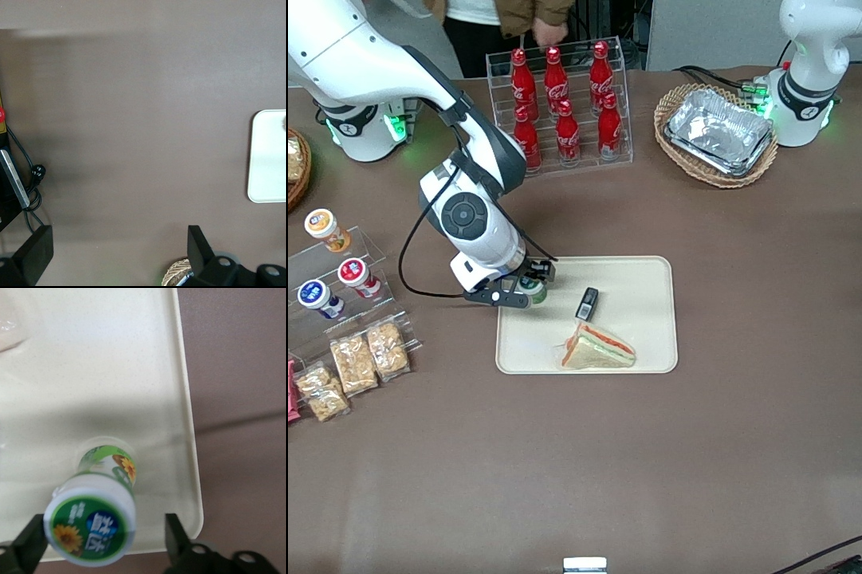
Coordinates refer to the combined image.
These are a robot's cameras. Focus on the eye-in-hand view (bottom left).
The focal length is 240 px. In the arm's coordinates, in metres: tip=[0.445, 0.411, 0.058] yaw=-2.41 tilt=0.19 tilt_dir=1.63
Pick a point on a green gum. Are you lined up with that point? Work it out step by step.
Green gum: pixel (94, 514)
Going straight down, the gripper lands at: (107, 519)
Offset right in the image ≈ -0.004 m
Offset up in the image ≈ 0.017 m
Image right, in the arm's axes = (cos(yaw), sin(yaw)) = (cos(-2.41), sin(-2.41)) = (-0.744, -0.668)
Image up, in the arm's axes = (-sin(yaw), cos(yaw)) = (0.668, -0.744)
Move = offset right × image right + offset up × image up = -0.004 × (-0.744, -0.668) + 0.017 × (0.668, -0.744) = (0.014, -0.010) m
Target = tip + move = (0.445, 0.411) + (0.014, -0.010) = (0.459, 0.401) m
Length of the move = √(0.014² + (-0.010)²) = 0.017 m
Lined up (within 0.02 m)? 0.017 < 0.02, so yes
